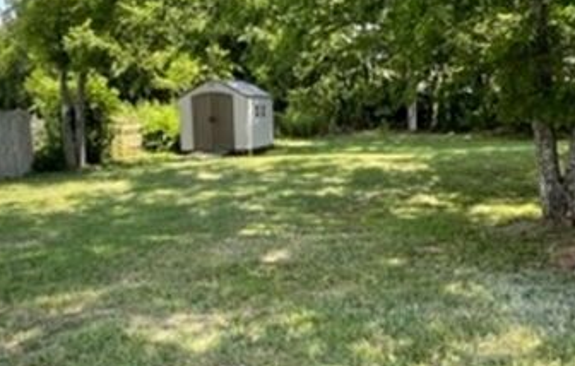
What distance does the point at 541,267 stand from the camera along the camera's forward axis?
5710 millimetres

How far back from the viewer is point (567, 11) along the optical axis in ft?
22.4

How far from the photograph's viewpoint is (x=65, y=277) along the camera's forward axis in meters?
5.90

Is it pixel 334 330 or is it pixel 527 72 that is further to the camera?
pixel 527 72

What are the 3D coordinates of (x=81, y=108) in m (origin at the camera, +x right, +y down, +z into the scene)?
(-4.32, -1.55, 15.98)

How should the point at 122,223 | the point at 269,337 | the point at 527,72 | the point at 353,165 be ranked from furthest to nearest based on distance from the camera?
the point at 353,165, the point at 122,223, the point at 527,72, the point at 269,337

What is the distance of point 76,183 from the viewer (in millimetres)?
12970

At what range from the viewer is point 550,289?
16.6 ft

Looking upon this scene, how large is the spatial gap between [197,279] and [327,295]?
3.65ft

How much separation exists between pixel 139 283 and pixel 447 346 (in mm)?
2549

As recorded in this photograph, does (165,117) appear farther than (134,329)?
Yes

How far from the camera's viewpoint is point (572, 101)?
6.55 m

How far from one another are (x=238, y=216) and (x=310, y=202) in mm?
1295

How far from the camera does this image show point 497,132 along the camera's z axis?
72.7ft

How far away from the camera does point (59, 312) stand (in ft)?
16.3

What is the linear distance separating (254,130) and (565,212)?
12.9 meters

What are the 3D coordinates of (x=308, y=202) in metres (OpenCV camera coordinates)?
(0.27, 0.25, 9.74)

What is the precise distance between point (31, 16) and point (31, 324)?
1183 centimetres

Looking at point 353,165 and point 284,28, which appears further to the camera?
point 353,165

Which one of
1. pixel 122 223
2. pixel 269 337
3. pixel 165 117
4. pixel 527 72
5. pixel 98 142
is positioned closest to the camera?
pixel 269 337

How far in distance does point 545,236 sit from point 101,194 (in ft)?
22.2

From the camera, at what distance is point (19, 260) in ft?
21.7

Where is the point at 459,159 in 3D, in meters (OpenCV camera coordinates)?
(3.24, -0.42, 14.64)
